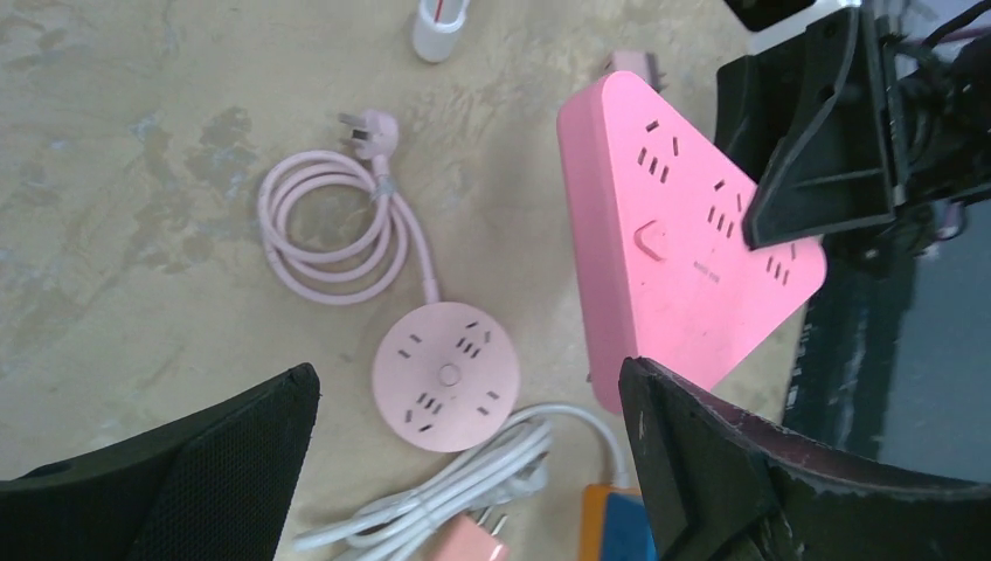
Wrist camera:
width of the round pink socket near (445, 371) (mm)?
100 mm
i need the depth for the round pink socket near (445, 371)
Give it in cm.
34.0 cm
